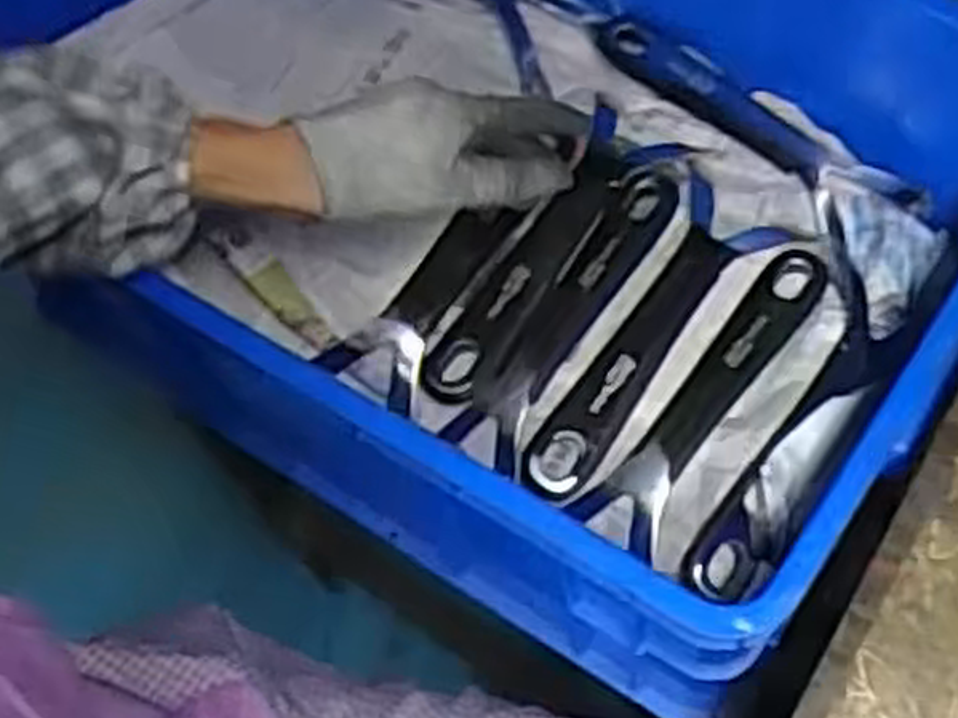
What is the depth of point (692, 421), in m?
0.658
